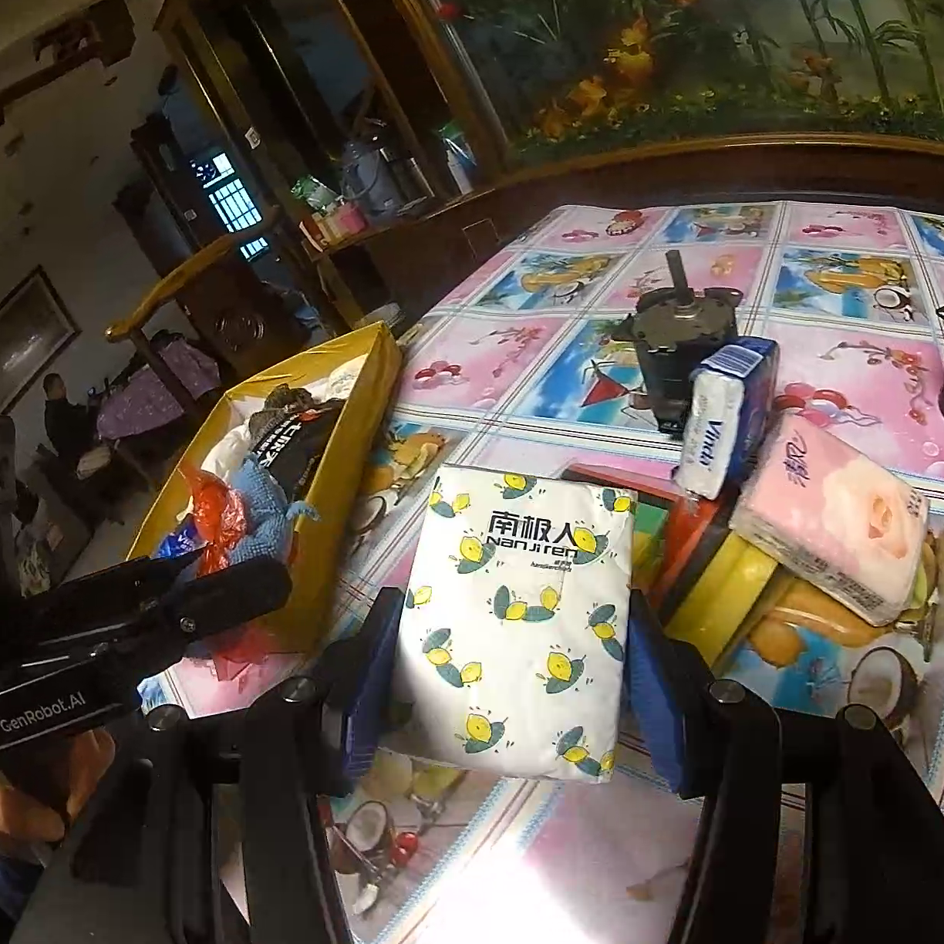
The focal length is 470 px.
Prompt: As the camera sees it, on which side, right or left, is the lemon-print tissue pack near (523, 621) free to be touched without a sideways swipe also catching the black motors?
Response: Left

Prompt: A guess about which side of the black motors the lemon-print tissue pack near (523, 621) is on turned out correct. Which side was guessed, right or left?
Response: Left

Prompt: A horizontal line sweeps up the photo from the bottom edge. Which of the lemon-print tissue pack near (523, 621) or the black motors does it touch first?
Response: The lemon-print tissue pack

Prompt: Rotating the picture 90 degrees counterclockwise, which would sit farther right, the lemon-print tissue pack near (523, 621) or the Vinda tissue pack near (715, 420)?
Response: The lemon-print tissue pack

